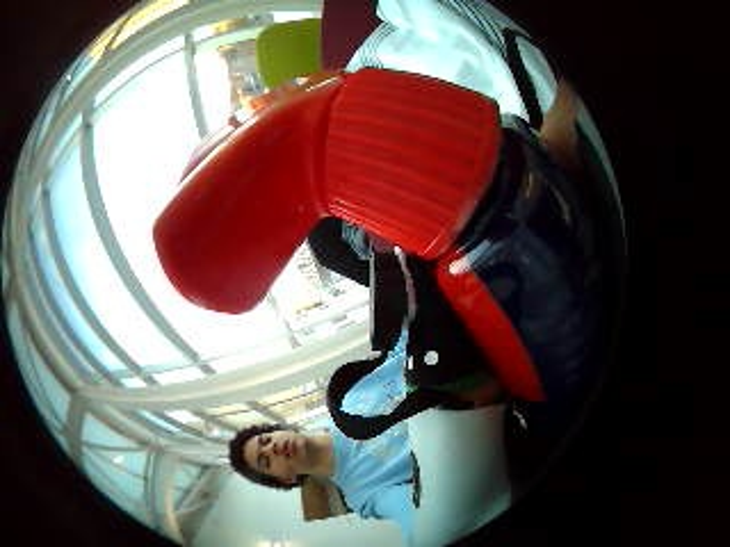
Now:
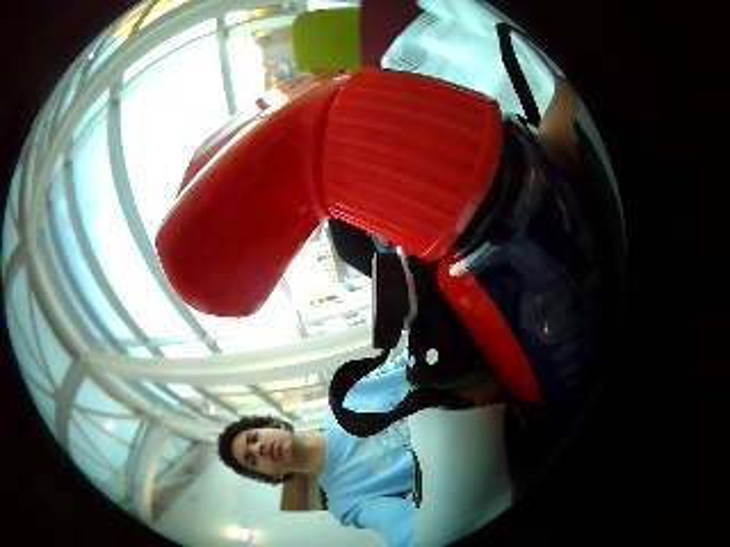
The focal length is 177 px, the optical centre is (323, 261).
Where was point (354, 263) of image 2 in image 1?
[336, 267]
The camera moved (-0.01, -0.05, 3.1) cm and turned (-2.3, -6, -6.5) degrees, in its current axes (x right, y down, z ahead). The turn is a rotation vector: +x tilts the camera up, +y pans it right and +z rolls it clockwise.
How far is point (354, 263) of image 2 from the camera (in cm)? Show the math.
Match in image 1: (336, 267)
Lens distortion: small
Corrected for the turn = (336, 267) rotated by (2.3, 6, 6.5) degrees = (354, 262)
Parallax in y = 262 - 263 = -1 px, too small to triangulate
Estimated depth: about 79.1 cm
